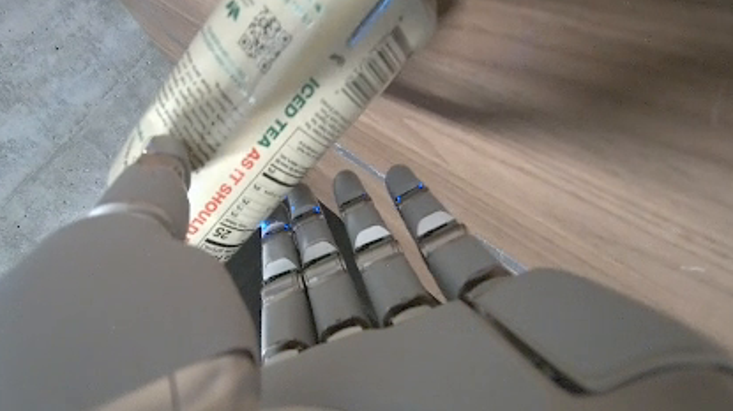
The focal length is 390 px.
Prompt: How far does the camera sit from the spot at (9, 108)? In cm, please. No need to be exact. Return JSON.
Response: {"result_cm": 68}

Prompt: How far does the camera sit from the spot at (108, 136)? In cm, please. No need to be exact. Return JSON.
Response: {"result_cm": 84}

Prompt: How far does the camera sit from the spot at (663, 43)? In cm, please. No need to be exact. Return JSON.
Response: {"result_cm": 13}

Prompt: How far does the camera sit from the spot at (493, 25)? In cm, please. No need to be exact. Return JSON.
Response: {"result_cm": 17}

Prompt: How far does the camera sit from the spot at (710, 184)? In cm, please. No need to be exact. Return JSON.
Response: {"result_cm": 15}

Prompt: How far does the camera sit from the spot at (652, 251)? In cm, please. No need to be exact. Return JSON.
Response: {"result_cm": 19}

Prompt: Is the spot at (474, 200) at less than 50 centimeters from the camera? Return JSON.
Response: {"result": true}

